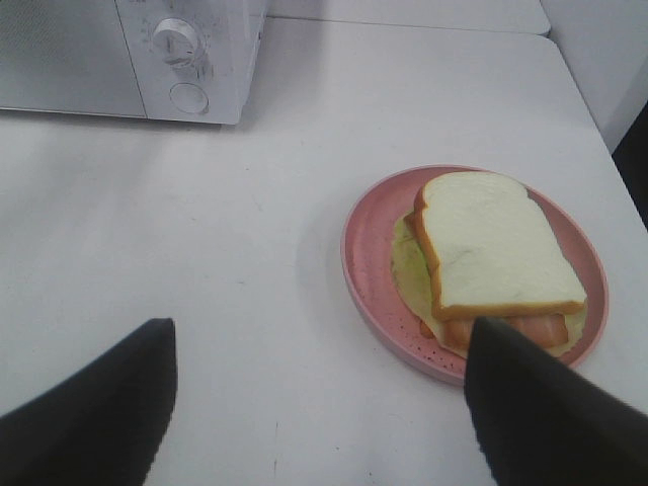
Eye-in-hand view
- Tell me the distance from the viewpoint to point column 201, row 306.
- Approximately 40.1 cm
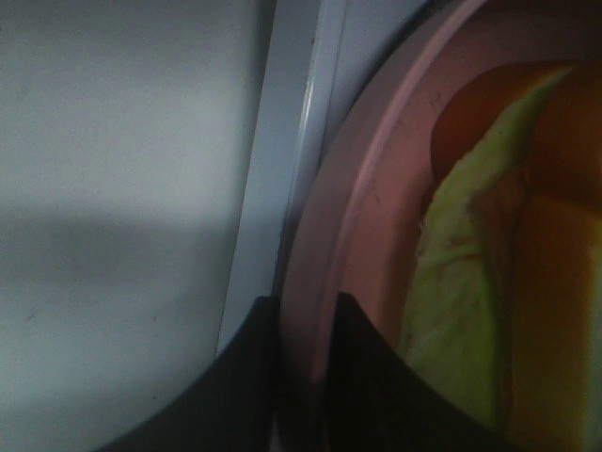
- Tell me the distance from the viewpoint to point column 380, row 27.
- Approximately 14.0 cm
